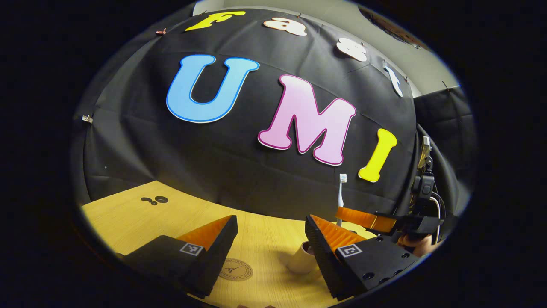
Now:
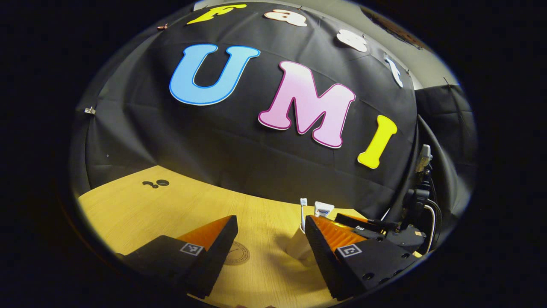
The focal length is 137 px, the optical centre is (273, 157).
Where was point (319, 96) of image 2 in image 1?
[319, 112]
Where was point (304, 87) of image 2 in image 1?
[305, 103]
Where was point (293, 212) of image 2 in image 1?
[294, 229]
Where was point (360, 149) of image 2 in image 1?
[360, 164]
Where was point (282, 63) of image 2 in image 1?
[282, 77]
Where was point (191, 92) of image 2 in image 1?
[188, 108]
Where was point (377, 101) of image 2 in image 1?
[378, 114]
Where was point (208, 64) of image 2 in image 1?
[205, 78]
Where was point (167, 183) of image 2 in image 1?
[166, 200]
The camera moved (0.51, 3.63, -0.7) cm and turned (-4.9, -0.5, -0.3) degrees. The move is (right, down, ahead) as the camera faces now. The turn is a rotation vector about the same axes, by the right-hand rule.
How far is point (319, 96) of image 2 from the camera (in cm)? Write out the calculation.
Same point in image 1: (319, 112)
Lens distortion: too large to triangulate
Depth by eye ~ 46.1 cm
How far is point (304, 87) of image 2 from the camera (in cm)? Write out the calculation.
Same point in image 1: (305, 103)
Lens distortion: too large to triangulate
Depth by eye ~ 44.4 cm
